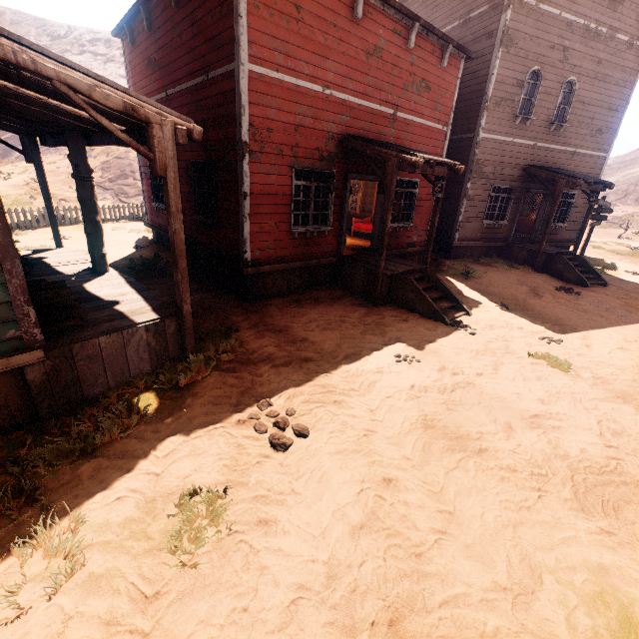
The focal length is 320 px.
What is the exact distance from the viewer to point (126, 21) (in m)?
9.57

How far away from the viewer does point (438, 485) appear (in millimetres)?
3549

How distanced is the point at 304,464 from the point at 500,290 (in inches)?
369

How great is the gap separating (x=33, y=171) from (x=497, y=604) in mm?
33055

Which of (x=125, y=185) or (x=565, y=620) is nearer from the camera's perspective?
(x=565, y=620)

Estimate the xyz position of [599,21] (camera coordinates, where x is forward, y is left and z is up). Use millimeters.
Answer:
(11992, -10512, 11186)

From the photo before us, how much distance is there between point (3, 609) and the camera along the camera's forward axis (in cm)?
233

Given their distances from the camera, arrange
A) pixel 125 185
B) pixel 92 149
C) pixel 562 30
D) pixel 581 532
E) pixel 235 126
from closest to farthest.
1. pixel 581 532
2. pixel 235 126
3. pixel 562 30
4. pixel 125 185
5. pixel 92 149

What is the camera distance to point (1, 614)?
236 cm

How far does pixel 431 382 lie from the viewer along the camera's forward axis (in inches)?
213

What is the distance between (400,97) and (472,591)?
35.5ft

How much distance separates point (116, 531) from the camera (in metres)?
2.94

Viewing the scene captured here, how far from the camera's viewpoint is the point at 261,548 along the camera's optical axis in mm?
2863

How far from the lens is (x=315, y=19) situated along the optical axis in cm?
679

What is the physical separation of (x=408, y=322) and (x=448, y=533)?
200 inches

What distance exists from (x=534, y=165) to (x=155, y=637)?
57.4ft

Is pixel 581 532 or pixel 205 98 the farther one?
pixel 205 98

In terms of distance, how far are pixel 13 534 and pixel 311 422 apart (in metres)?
3.07

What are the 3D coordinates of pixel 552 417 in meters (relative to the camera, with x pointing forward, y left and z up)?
(4.77, -3.48, -1.47)

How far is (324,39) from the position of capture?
23.2ft

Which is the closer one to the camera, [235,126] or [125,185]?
[235,126]

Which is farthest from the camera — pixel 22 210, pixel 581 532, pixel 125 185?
pixel 125 185

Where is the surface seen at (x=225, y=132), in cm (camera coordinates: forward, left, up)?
(704, 208, 413)
